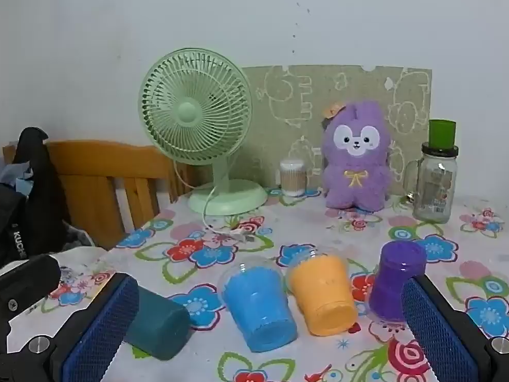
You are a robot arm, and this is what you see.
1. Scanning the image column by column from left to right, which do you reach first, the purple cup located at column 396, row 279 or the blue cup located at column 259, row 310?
the blue cup
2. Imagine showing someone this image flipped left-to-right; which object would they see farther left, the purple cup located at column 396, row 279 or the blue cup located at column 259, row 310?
the purple cup
